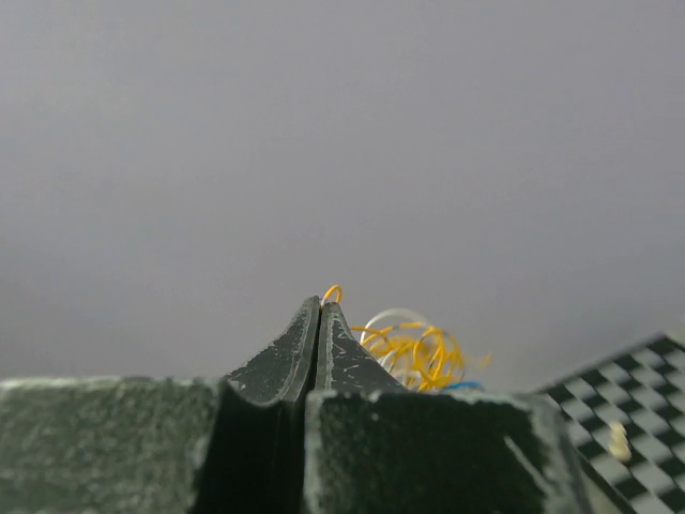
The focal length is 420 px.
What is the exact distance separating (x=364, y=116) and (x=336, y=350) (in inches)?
20.40

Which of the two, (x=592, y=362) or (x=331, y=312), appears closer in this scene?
(x=331, y=312)

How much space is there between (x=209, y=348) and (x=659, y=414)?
723 millimetres

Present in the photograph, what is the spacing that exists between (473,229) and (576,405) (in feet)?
1.206

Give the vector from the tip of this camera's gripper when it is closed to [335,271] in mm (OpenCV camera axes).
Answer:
(-3, 0, 496)

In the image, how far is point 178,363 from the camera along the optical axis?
65.5 centimetres

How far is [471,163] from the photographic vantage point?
2.043 feet

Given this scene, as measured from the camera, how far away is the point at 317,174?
58.5 centimetres

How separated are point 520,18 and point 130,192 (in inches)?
22.45

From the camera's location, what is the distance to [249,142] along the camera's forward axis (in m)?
0.553

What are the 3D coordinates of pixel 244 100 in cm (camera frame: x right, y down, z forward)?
(-12.3, -20.3, 53.2)

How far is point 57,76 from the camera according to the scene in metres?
0.483

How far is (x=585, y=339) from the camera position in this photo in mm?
790

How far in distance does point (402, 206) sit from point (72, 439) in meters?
0.614

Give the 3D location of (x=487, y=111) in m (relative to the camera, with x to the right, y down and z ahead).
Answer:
(0.210, -0.212, 0.597)

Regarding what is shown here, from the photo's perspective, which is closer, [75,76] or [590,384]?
[75,76]

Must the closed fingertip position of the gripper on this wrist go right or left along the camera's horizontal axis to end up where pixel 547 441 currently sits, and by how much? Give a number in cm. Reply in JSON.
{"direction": "right", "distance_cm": 2.1}

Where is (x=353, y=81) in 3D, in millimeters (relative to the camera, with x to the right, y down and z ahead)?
(17, -232, 546)

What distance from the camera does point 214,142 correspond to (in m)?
0.546

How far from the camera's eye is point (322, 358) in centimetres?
9.2

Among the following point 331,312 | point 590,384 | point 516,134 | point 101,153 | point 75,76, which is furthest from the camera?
point 590,384

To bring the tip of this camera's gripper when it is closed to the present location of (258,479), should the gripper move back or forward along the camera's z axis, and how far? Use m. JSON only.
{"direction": "back", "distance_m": 0.096}

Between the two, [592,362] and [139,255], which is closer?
[139,255]

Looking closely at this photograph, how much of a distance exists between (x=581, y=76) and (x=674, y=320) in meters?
0.537

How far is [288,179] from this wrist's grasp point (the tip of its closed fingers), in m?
0.455

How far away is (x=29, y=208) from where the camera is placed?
1.763 feet

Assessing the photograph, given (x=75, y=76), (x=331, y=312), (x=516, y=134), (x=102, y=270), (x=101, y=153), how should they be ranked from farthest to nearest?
(x=516, y=134)
(x=102, y=270)
(x=101, y=153)
(x=75, y=76)
(x=331, y=312)
